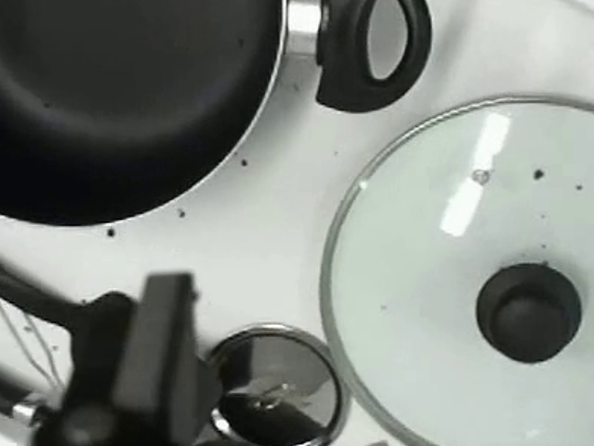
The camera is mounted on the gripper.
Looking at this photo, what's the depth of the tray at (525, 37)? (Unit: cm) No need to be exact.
It's about 64 cm away.

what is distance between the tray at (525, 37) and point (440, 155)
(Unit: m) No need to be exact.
Close to 0.09 m.

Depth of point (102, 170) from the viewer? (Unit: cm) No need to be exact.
The depth is 68 cm.

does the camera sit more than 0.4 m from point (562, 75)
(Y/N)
Y

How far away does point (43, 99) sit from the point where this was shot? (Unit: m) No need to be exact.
About 0.70 m.

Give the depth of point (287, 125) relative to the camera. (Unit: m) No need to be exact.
Estimated at 0.69 m.

